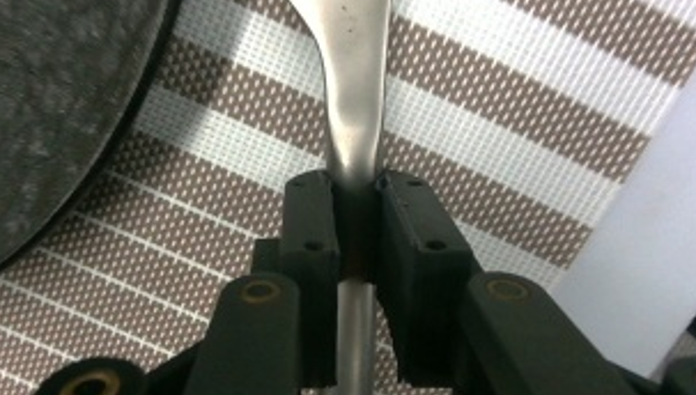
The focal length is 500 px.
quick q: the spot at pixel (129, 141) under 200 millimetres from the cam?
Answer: Yes.
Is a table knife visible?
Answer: Yes.
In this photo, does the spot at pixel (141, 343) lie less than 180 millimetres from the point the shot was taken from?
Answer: Yes.
